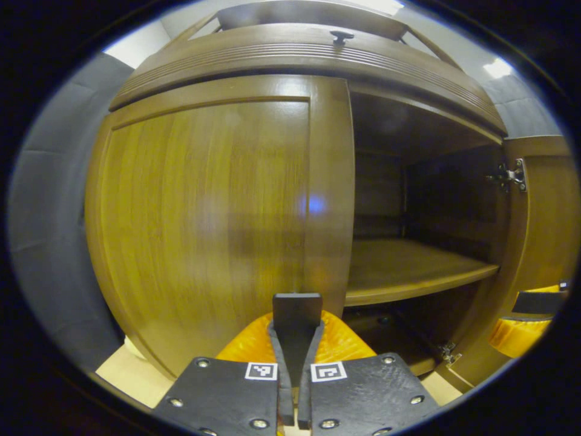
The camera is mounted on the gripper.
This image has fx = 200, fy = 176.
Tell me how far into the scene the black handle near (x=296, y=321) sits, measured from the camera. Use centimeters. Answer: 10.6 cm
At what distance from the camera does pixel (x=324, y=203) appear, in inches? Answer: 5.6 in
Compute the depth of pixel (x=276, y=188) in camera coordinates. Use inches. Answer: 5.6 in
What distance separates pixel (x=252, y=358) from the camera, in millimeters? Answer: 69 mm
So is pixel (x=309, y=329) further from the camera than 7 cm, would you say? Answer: yes
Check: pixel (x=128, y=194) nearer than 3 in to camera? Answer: no
